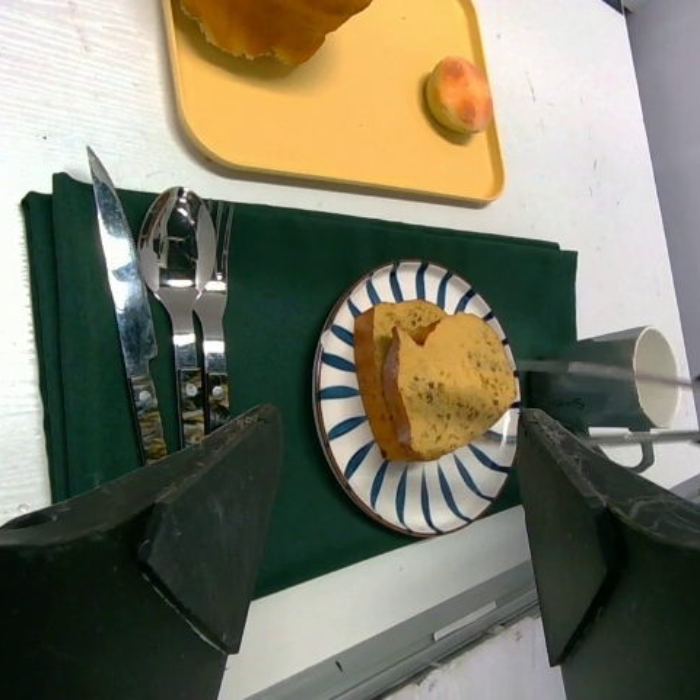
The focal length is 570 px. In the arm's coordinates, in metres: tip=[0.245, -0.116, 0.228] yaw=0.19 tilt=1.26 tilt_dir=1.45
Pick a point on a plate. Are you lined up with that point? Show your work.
Plate: at (423, 499)
Where the gripper would land, going straight down: (131, 459)
Offset right in the picture ≈ 0.196 m
Offset up in the picture ≈ -0.020 m
Picture right, in the arm's axes = (cos(yaw), sin(yaw)) = (cos(0.19), sin(0.19)) = (0.982, 0.189)
Picture up, in the arm's axes = (-sin(yaw), cos(yaw)) = (-0.189, 0.982)
Move = offset right × picture right + offset up × picture up = 0.196 × (0.982, 0.189) + (-0.020) × (-0.189, 0.982) = (0.196, 0.017) m
Goal = tip + move = (0.245, -0.116) + (0.196, 0.017) = (0.441, -0.099) m
Distance to move = √(0.196² + 0.017²) = 0.197 m
Lined up (within 0.02 m)? 0.197 ≥ 0.02, so no
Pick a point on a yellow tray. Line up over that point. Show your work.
Yellow tray: at (343, 117)
Where the gripper would land, going straight down: (131, 459)
Offset right in the picture ≈ 0.116 m
Offset up in the picture ≈ 0.260 m
Picture right, in the arm's axes = (cos(yaw), sin(yaw)) = (cos(0.19), sin(0.19)) = (0.982, 0.189)
Picture up, in the arm's axes = (-sin(yaw), cos(yaw)) = (-0.189, 0.982)
Move = offset right × picture right + offset up × picture up = 0.116 × (0.982, 0.189) + 0.260 × (-0.189, 0.982) = (0.065, 0.277) m
Goal = tip + move = (0.245, -0.116) + (0.065, 0.277) = (0.310, 0.161) m
Distance to move = √(0.065² + 0.277²) = 0.285 m
Already lined up (within 0.02 m)? 0.285 ≥ 0.02, so no
